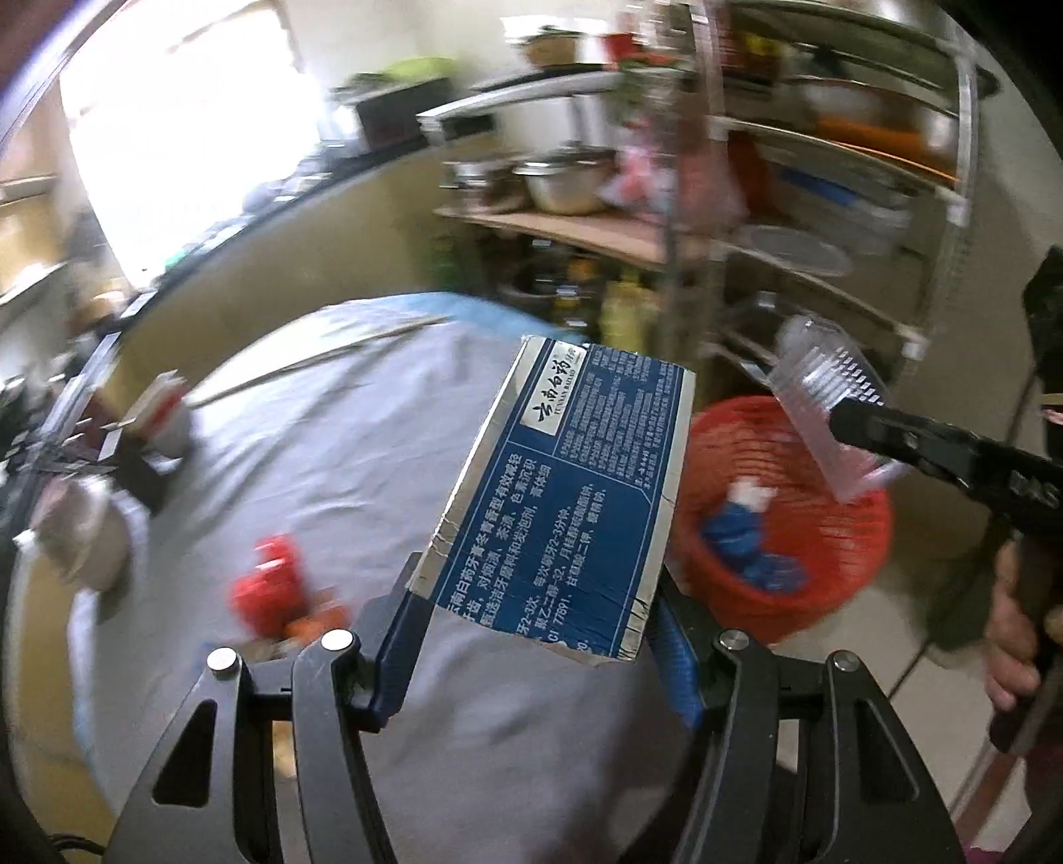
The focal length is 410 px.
The flattened toothpaste box seen at (x=565, y=492) and the crumpled blue wrapper seen at (x=751, y=552) sit about 37 cm from each other.
The breadth of the flattened toothpaste box seen at (x=565, y=492) is about 5 cm.
The segment joining the tray seen at (x=824, y=393) and the red basket seen at (x=798, y=526) has a length of 36 cm.
